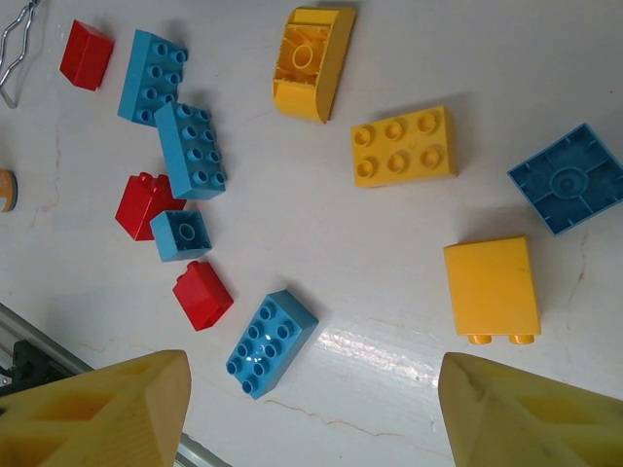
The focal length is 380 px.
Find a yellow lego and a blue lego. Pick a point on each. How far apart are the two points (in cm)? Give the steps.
Yellow lego: pixel (493, 286), depth: about 15.4 cm
Blue lego: pixel (272, 342), depth: about 22.9 cm
Difference across the image: about 10.6 cm
Depth difference = 22.9 - 15.4 = 7.5 cm
Distance = sqrt(difference across the image^2 + depth difference^2) = sqrt(10.6^2 + 7.5^2) = 13.0 cm
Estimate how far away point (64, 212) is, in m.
0.396
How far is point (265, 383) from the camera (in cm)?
23.6
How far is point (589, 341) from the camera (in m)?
0.163
